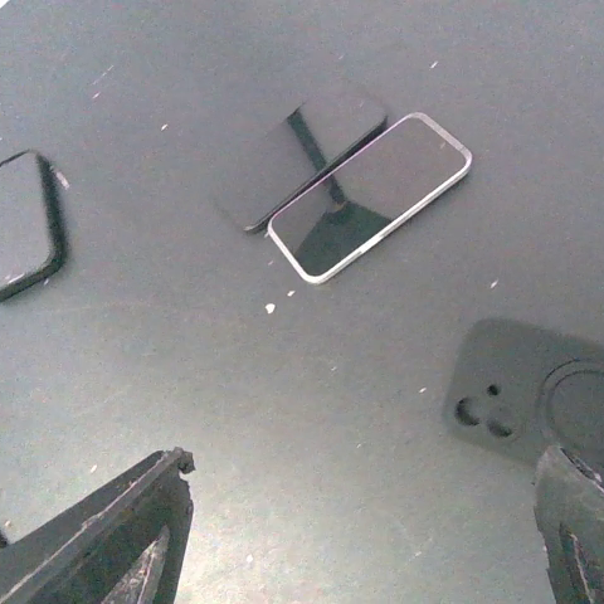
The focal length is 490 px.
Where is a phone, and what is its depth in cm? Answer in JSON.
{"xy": [417, 160], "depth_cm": 36.2}
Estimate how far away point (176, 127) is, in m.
0.453
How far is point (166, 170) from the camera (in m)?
0.433
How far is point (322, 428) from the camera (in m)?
0.308
